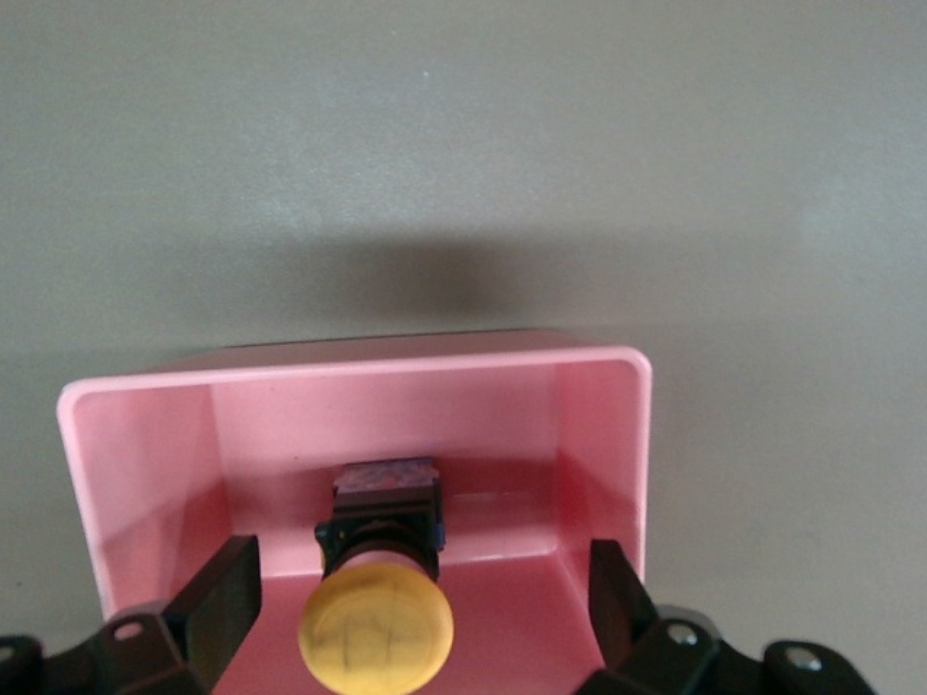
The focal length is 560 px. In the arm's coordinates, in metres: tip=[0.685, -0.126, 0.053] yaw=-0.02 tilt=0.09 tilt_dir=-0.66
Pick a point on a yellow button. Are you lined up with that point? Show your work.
Yellow button: pixel (378, 621)
Where the gripper would land: (430, 553)
Error right in the image ≈ -0.013 m
Error up in the image ≈ -0.002 m
Image right, in the arm's axes = (cos(yaw), sin(yaw)) = (cos(-0.02), sin(-0.02)) = (1.000, -0.020)
Image up, in the arm's axes = (-sin(yaw), cos(yaw)) = (0.020, 1.000)
Move = error right × image right + error up × image up = -0.013 × (1.000, -0.020) + (-0.002) × (0.020, 1.000) = (-0.013, -0.002) m
New position = tip + move = (0.685, -0.126) + (-0.013, -0.002) = (0.672, -0.128) m
Length of the move = √((-0.013)² + (-0.002)²) = 0.013 m
Lined up (within 0.02 m)? 0.013 < 0.02, so yes
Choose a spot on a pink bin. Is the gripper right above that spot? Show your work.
Pink bin: pixel (200, 449)
Where the gripper would land: (430, 553)
Error right in the image ≈ -0.077 m
Error up in the image ≈ 0.021 m
Image right, in the arm's axes = (cos(yaw), sin(yaw)) = (cos(-0.02), sin(-0.02)) = (1.000, -0.020)
Image up, in the arm's axes = (-sin(yaw), cos(yaw)) = (0.020, 1.000)
Move = error right × image right + error up × image up = -0.077 × (1.000, -0.020) + 0.021 × (0.020, 1.000) = (-0.077, 0.023) m
New position = tip + move = (0.685, -0.126) + (-0.077, 0.023) = (0.608, -0.103) m
Length of the move = √((-0.077)² + 0.023²) = 0.080 m
Lined up (within 0.02 m)? 0.080 ≥ 0.02, so no
